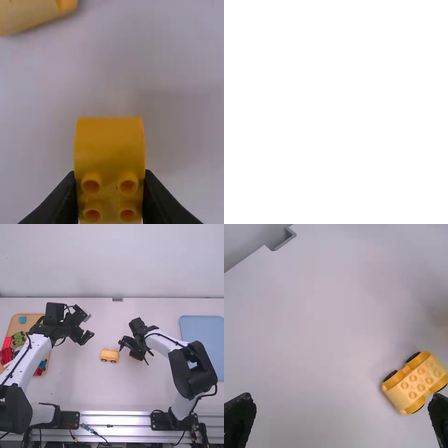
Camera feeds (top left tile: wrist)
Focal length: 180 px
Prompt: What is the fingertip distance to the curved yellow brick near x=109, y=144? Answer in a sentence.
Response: From the end effector fingertips to the curved yellow brick near x=109, y=144 it is 1.1 inches.

